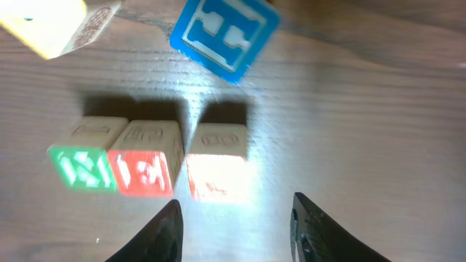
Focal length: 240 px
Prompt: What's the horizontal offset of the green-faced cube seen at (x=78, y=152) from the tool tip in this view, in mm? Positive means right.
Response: -77

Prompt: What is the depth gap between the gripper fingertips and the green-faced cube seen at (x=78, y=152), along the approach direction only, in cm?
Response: 3.0

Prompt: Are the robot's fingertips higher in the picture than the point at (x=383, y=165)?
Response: no

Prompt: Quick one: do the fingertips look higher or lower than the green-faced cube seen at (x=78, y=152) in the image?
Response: lower

